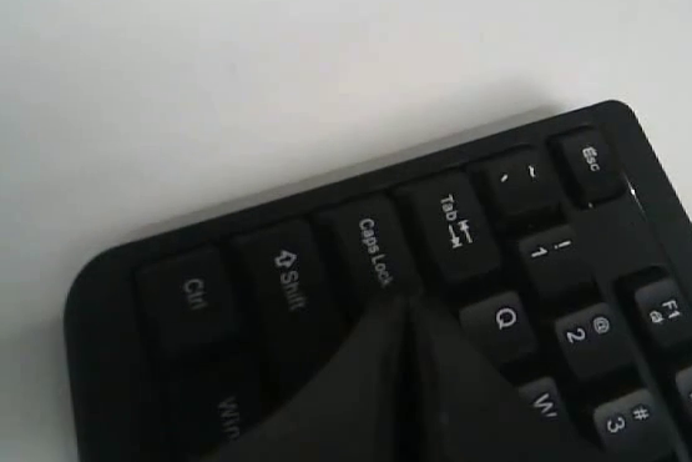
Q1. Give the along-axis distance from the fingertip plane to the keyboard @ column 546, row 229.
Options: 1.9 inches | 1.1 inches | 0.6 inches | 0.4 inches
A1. 1.1 inches

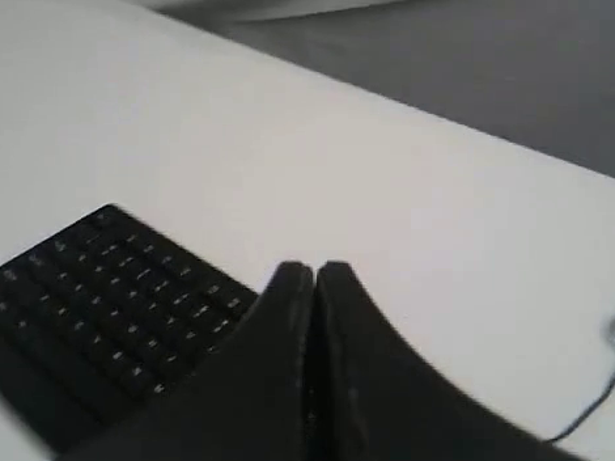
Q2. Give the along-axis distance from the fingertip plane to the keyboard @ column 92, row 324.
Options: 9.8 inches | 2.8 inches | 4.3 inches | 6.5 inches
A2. 9.8 inches

